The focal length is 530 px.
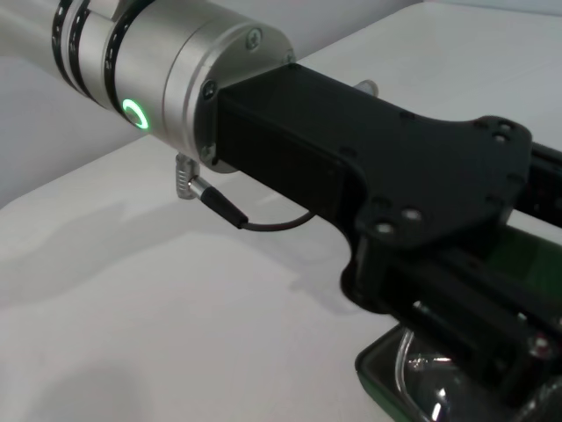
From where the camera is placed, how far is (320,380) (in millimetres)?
257

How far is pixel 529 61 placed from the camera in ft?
1.425

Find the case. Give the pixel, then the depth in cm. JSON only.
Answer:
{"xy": [379, 370], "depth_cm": 22.7}

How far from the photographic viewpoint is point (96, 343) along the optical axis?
0.340 metres

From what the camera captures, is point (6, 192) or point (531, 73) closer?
point (531, 73)

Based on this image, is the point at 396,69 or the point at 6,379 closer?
the point at 6,379

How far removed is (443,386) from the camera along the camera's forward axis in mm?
212

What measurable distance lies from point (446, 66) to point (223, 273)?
11.07 inches

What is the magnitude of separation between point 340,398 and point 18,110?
1.596ft

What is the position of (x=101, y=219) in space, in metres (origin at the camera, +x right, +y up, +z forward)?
(-0.166, -0.005, 0.479)

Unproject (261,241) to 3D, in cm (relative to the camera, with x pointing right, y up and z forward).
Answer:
(-1.8, -1.9, 36.8)

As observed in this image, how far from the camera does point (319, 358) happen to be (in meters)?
0.268

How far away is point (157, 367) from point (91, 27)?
0.646ft

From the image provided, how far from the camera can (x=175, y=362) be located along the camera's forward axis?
302mm

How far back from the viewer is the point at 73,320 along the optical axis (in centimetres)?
36.9

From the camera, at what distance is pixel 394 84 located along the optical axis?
485 mm

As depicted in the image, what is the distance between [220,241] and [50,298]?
137 millimetres

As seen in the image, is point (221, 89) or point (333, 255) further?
point (333, 255)
